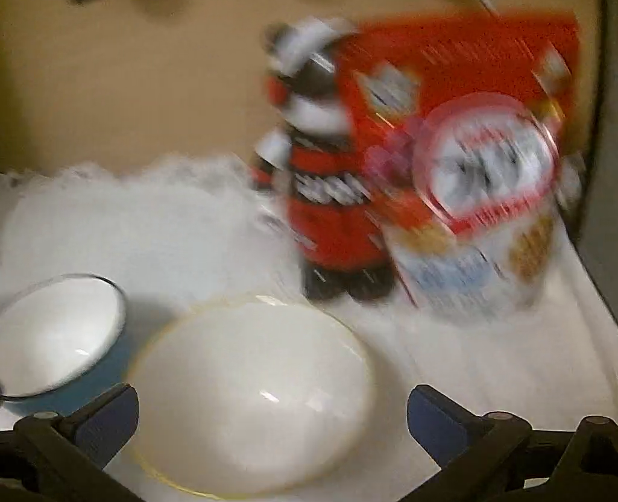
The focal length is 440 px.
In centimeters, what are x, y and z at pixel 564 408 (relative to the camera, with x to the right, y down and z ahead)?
(19.0, 11.1, 27.8)

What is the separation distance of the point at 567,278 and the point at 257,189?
0.290 metres

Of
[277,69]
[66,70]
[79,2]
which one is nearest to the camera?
[277,69]

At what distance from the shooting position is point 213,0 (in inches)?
14.78

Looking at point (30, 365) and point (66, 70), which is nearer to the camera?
point (30, 365)

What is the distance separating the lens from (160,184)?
467 millimetres

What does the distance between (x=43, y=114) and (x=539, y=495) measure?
555mm

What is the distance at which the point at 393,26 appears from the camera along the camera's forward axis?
0.261 m

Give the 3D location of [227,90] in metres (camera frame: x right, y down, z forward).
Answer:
(-0.079, -0.160, 0.425)

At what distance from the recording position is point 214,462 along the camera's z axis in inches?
11.11

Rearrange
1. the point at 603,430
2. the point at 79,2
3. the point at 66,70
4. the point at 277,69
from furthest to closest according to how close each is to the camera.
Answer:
the point at 66,70, the point at 79,2, the point at 277,69, the point at 603,430

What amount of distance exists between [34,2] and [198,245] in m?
0.335

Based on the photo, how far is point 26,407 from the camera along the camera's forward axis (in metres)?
0.247

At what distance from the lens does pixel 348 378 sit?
0.293 m

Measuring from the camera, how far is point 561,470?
63 millimetres

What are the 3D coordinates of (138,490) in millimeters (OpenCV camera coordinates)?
(-115, 164, 263)

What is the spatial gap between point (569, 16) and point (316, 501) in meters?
0.400

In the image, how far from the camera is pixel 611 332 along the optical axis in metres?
0.289

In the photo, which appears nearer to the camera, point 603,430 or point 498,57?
point 603,430

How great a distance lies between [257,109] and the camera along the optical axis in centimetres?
43.3

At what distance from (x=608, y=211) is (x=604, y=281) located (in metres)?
0.060

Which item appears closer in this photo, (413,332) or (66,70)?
(413,332)

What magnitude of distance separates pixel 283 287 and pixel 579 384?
0.281 m
